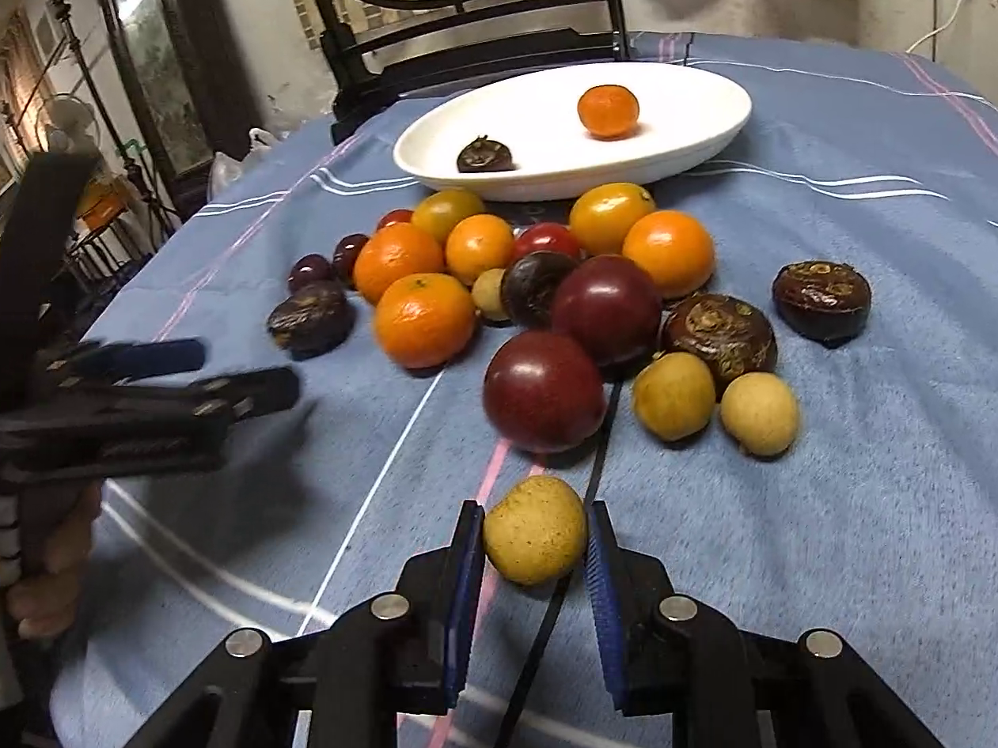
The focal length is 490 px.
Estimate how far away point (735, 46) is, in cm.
47.0
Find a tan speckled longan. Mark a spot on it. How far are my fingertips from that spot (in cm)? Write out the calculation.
Where the fingertips would meet: pixel (538, 526), depth ≈ 12.9 cm
Tan speckled longan: pixel (535, 527), depth ≈ 10.9 cm
Ahead = object depth − fingertip depth = 10.9 − 12.9 = -2.0 cm
Right of the fingertips ≈ -0.1 cm
Down from the fingertips ≈ -0.6 cm
Straight-line distance = √(ahead² + right² + down²) = √((-2.0)² + (-0.1)² + (-0.6)²) = 2.1 cm
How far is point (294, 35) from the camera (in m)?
1.061
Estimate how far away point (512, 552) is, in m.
0.109
